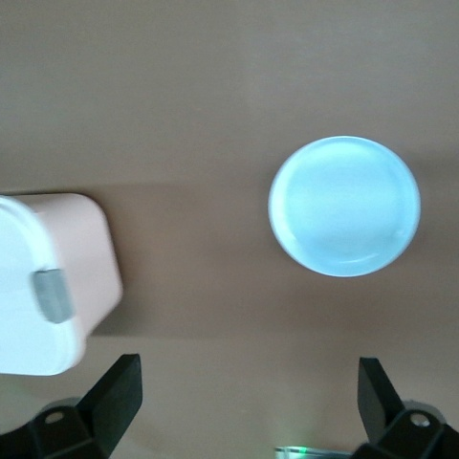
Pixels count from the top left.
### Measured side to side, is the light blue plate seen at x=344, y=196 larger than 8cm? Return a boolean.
True

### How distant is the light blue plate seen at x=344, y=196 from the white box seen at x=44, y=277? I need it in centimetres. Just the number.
36.9

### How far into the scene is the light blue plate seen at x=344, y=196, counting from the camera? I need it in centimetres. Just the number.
47.4

